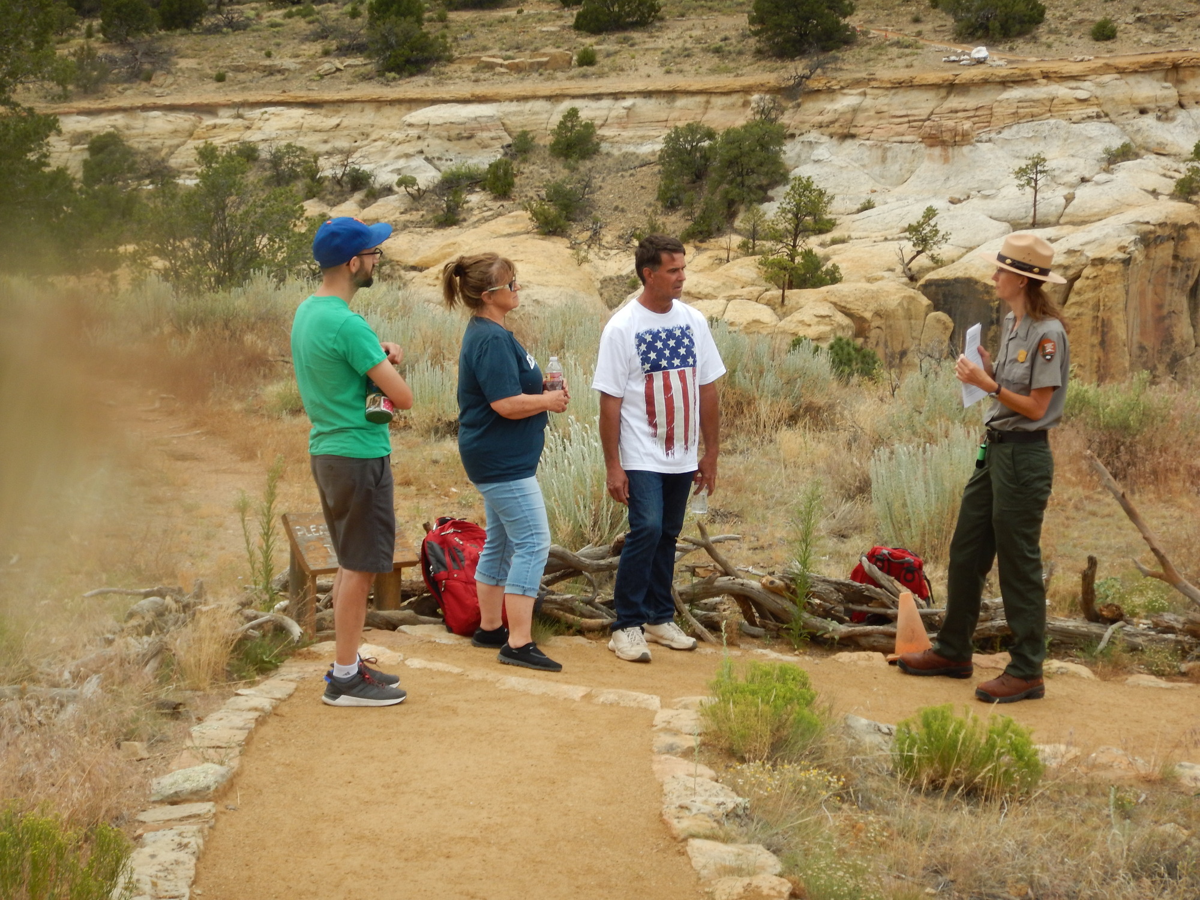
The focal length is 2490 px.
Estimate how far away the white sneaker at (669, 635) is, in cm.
1082.0
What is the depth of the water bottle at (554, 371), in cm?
1038.0
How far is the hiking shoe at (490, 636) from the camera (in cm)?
1065.0
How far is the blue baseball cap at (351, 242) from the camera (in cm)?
930.0
